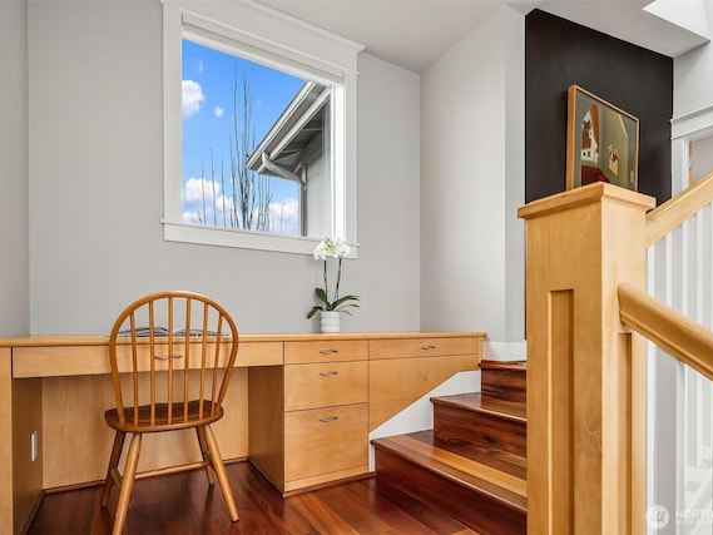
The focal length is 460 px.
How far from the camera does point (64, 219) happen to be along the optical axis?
2364 millimetres

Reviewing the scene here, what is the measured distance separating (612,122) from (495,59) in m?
1.28

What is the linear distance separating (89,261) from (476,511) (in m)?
2.21

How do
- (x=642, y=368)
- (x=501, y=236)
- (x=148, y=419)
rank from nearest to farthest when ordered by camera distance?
(x=642, y=368) → (x=148, y=419) → (x=501, y=236)

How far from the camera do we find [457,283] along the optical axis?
3222 mm

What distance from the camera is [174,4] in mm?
2670

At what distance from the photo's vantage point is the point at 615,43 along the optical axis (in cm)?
369

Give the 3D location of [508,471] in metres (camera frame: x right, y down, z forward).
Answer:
(0.65, 0.88, 1.97)

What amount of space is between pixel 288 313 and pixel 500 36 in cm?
225

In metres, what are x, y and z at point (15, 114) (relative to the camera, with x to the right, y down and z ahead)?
(-1.53, -0.69, 2.07)

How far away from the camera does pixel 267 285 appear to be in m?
2.90

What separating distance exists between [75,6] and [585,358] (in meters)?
2.91

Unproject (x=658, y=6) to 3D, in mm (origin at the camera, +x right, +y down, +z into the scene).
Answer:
(2258, -1948, 3410)

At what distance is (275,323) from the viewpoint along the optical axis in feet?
9.53

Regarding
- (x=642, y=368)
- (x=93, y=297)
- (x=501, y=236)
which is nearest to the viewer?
(x=642, y=368)

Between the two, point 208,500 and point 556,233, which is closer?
point 556,233

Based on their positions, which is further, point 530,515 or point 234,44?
point 234,44

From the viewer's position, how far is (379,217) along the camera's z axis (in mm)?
3431

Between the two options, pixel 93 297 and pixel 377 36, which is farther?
pixel 377 36

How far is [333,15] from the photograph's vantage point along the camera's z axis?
9.82ft

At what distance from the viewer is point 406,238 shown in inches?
140

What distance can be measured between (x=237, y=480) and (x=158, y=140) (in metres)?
1.92

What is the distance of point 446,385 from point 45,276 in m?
2.25
